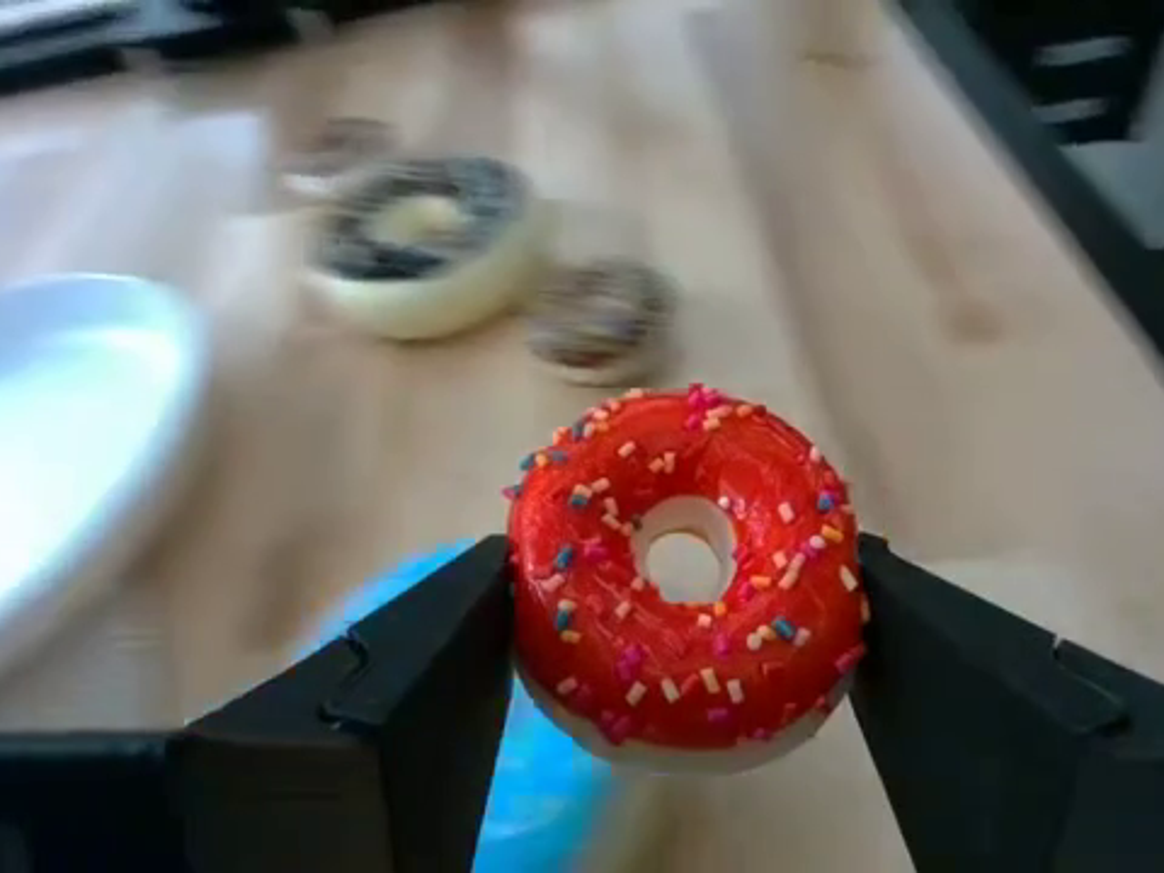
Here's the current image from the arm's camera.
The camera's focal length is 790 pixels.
[request] Planning a pinch grasp: is the red donut at pixel (689,687) narrower than the 0.06 meters finger gap? Return JSON.
[reply] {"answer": true}
